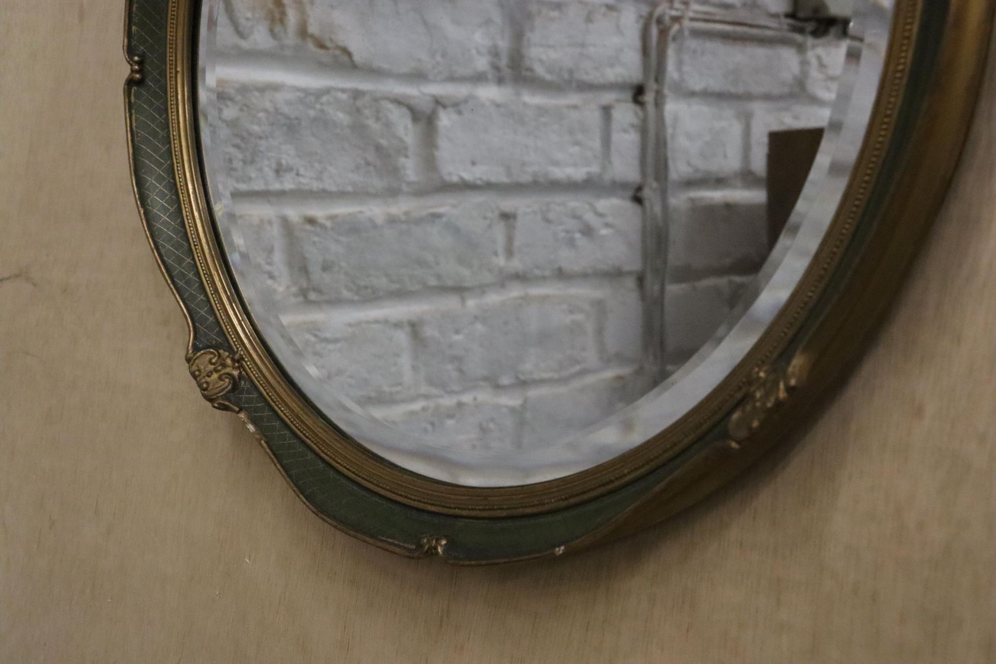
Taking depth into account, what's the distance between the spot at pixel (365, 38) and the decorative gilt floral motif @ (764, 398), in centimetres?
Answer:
38 cm
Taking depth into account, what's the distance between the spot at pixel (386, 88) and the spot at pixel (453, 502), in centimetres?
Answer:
29 cm
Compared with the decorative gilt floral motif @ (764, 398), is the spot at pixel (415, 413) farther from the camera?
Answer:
yes
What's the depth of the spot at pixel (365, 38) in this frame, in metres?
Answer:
0.85 m
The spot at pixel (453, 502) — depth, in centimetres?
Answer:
82 cm
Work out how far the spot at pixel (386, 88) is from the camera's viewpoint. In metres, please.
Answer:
0.85 m
